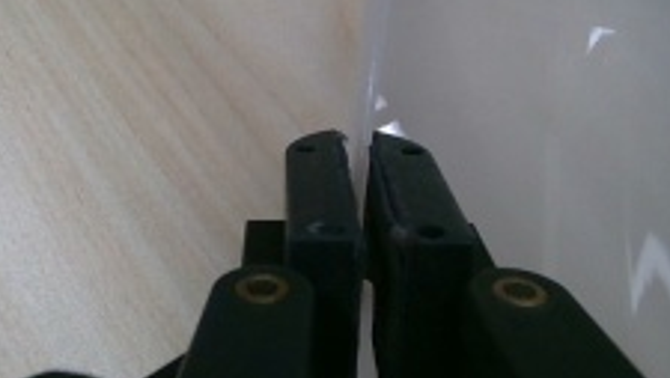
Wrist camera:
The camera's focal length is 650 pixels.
How far from the spot at (326,114) is the spot at (239,186) (millimeters)?

approx 23 mm

How far from the camera would you say the spot at (326,114) is (millimeters)?

It's 134 mm away.

Distance of the spot at (215,203) from the lens (millimeters)?

It's roughly 127 mm from the lens.

Distance of the spot at (317,37) from the lens (millimeters)?

Somewhere near 137 mm.

Between the spot at (78,78) and the spot at (150,248), what's the distance (millimeters)?

Somewhere around 38 mm.

